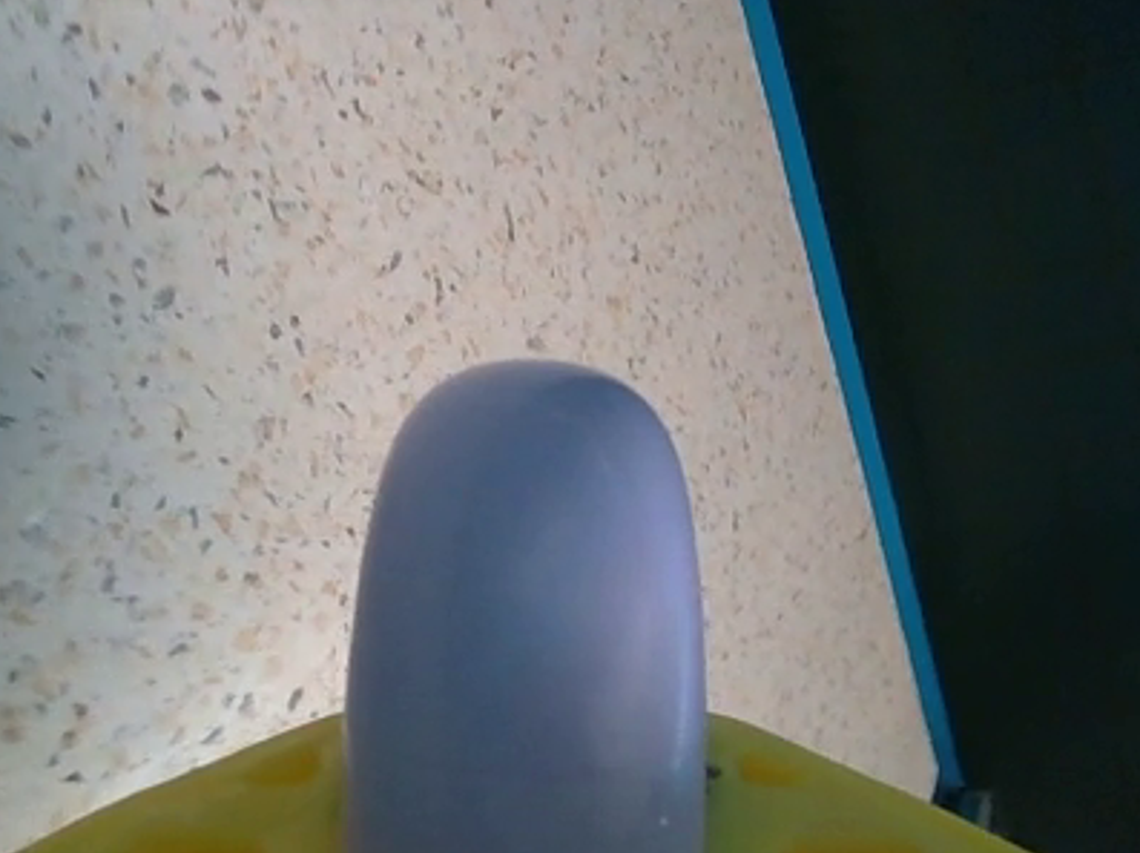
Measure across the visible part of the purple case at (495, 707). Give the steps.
Physical size ≈ 1.9 cm
Opposite edges: (346, 707), (704, 707)
Apparent size = 704 - 346 = 358 px
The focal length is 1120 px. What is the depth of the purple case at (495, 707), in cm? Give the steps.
Distance = focal length × physical size / apparent size = 1120 × 1.9 / 358 = 5.9 cm
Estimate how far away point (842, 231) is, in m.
0.464
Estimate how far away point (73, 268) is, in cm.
14.0
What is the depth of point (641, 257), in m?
0.285
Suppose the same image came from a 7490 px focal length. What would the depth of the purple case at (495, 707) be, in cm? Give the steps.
Distance = focal length × physical size / apparent size = 7490 × 1.9 / 358 = 39.8 cm
